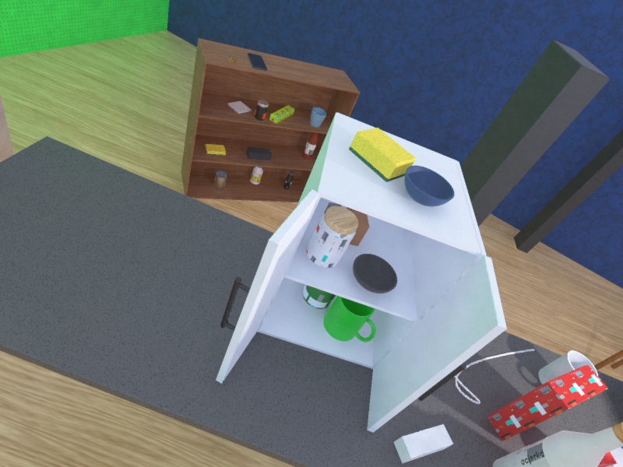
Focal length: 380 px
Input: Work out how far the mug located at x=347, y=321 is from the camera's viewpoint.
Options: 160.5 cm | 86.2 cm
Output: 86.2 cm
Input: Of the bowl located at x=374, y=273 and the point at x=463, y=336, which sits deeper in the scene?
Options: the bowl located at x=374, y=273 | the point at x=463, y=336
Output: the bowl located at x=374, y=273
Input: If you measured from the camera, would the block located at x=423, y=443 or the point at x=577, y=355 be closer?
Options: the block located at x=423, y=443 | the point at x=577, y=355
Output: the block located at x=423, y=443
